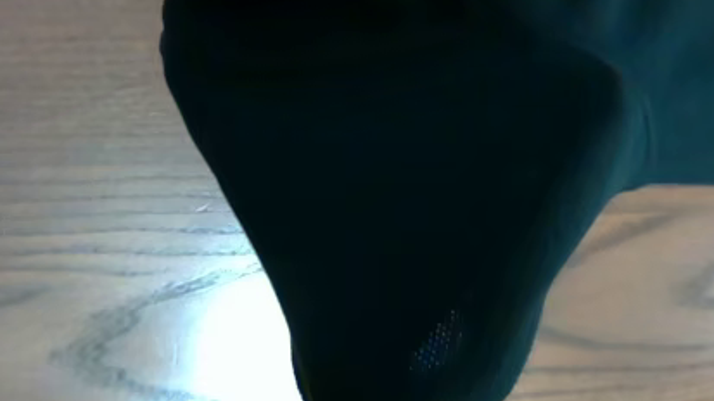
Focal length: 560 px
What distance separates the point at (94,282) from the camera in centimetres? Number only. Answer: 23.6
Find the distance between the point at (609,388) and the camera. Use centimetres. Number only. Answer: 30.0
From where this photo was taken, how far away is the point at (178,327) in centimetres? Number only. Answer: 24.7
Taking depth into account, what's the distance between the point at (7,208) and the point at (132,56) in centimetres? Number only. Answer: 8.0
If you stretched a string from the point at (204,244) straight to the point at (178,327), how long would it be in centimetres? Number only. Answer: 4.0
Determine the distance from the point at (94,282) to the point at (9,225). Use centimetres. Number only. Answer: 4.0
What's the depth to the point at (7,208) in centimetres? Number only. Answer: 22.4
